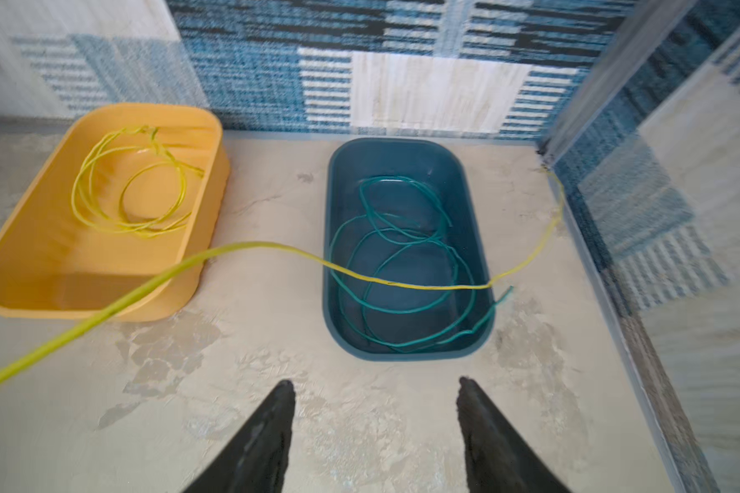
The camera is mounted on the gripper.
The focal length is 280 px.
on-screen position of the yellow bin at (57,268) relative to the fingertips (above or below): above
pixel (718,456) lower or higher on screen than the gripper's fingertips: lower
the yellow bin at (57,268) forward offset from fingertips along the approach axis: 19.4 centimetres
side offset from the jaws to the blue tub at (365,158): 1.0 centimetres to the left
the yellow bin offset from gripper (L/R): 33.3 centimetres to the left
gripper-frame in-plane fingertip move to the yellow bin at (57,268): 33.3 centimetres to the left, 7.0 centimetres down
